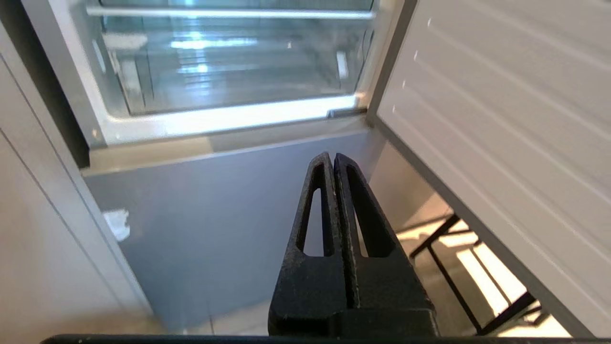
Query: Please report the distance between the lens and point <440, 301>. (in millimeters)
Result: 1208 millimeters
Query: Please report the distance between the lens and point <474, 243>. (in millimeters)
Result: 1392 millimeters
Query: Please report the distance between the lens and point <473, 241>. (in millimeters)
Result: 1400 millimeters
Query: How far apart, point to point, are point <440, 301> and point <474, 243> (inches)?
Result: 13.9 inches
